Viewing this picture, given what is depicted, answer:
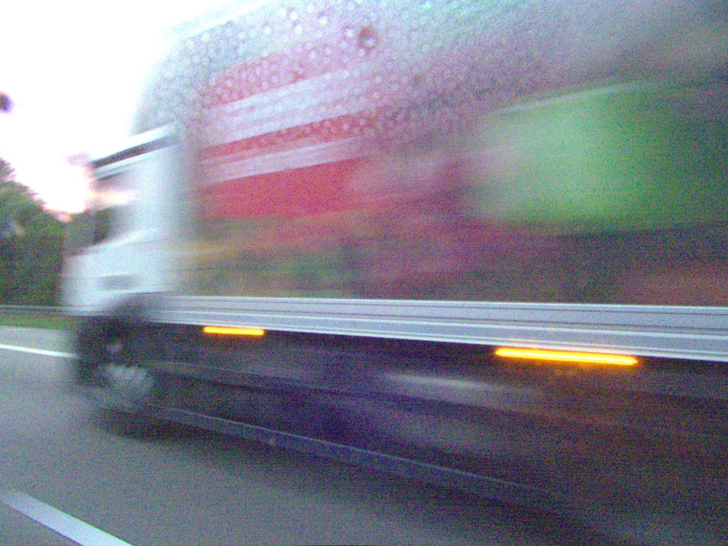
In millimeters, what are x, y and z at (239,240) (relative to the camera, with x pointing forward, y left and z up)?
(3453, 979, 246)

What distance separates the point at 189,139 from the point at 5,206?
30.8 meters

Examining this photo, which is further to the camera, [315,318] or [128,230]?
[128,230]

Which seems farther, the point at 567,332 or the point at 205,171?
the point at 205,171

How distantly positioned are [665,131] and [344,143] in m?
1.78

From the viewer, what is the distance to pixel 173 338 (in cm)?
469

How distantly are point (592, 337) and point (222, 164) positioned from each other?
308 centimetres

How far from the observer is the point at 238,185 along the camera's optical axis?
3498 mm

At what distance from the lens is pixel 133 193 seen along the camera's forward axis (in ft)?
14.8

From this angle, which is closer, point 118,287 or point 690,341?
point 690,341

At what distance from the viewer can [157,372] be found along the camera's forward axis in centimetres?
412

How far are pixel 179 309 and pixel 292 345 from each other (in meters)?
1.16

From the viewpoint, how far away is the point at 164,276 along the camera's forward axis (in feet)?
13.8

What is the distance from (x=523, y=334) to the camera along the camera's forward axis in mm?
2384

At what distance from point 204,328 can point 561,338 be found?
108 inches

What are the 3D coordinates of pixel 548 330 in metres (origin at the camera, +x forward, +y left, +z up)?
(2.36, -0.95, -0.29)

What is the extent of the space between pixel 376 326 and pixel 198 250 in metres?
1.96

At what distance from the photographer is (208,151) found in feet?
13.0

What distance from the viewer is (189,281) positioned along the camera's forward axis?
13.1ft

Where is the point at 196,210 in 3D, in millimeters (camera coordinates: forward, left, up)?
(4004, 1530, 548)

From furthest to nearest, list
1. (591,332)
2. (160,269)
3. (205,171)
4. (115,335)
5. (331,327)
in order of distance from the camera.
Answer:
(115,335), (160,269), (205,171), (331,327), (591,332)

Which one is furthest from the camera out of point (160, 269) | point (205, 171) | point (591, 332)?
point (160, 269)

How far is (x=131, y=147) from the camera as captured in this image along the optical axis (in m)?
4.25
